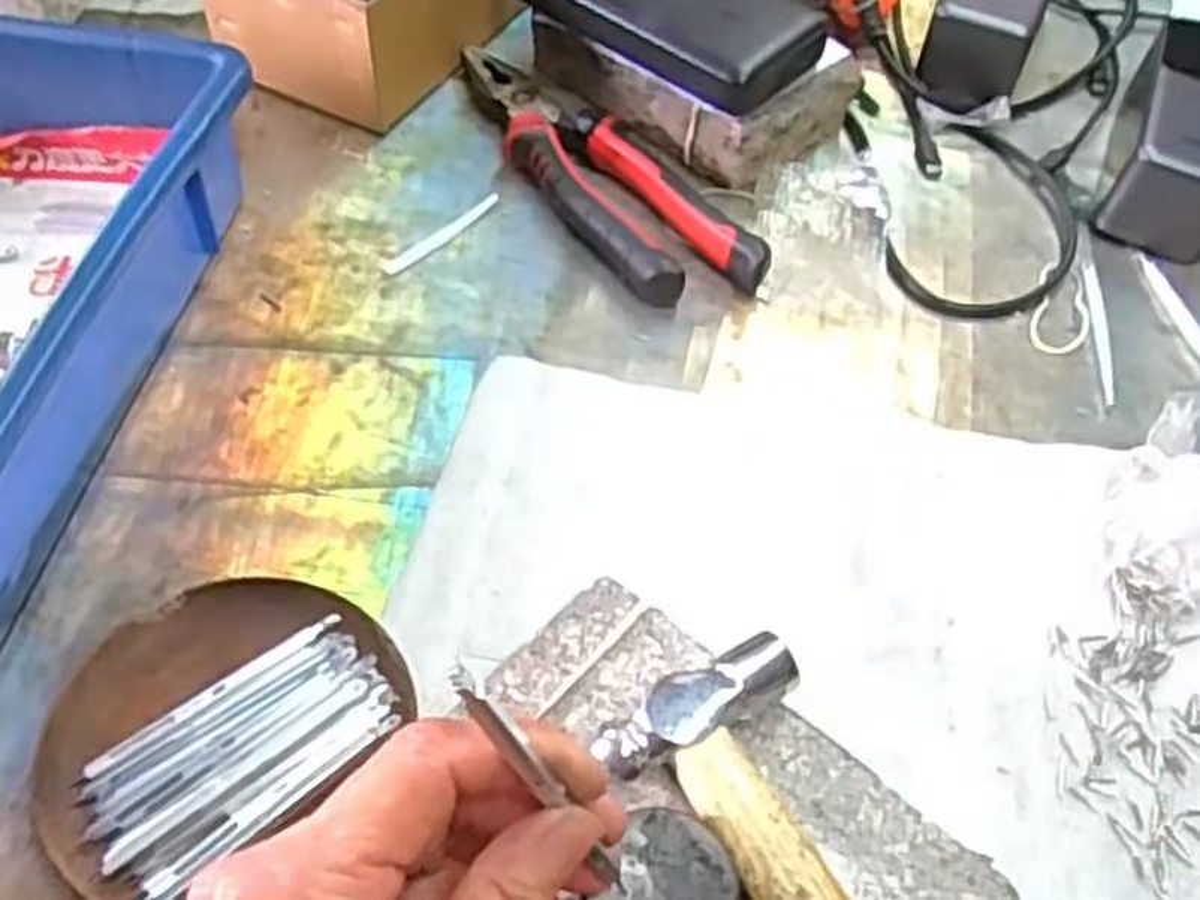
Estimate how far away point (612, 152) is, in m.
0.53
